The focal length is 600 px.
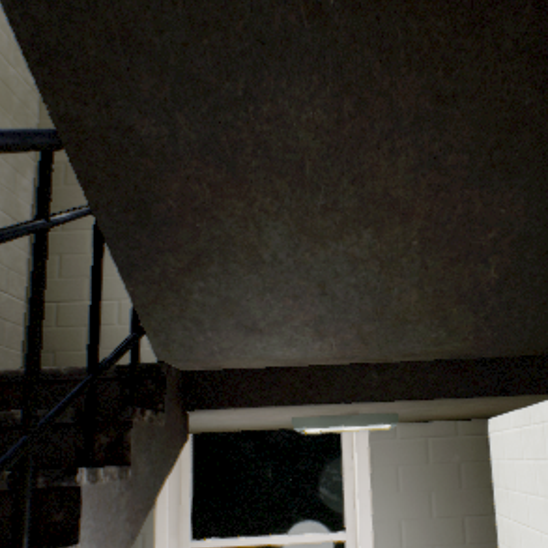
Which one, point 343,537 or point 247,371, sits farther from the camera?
point 343,537

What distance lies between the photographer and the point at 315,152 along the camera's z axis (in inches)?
59.5

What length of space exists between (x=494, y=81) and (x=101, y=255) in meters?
1.16

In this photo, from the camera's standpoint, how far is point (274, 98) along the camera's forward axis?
1431 mm

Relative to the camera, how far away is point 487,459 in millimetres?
3555

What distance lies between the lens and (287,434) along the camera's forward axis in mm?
3978

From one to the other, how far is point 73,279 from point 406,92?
3.38 metres

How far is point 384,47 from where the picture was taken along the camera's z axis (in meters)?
1.33

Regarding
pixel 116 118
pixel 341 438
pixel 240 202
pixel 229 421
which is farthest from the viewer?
pixel 341 438

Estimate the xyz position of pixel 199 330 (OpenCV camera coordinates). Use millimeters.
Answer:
(-225, 189, 1985)

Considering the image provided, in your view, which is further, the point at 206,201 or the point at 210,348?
the point at 210,348

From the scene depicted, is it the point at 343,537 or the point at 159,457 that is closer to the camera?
the point at 159,457

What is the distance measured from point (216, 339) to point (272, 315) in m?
0.22

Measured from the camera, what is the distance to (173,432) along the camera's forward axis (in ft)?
7.22

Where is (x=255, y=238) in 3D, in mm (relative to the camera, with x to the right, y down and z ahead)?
(-39, -90, 1711)

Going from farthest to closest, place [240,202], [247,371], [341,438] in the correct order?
[341,438]
[247,371]
[240,202]

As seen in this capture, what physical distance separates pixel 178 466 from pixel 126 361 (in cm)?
76

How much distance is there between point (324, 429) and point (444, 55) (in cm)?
222

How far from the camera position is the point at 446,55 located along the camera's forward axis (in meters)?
1.32

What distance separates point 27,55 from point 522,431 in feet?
8.42

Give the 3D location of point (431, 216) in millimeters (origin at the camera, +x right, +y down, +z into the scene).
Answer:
(434, -155, 1607)

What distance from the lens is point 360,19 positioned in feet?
4.25

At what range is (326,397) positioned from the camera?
226 centimetres
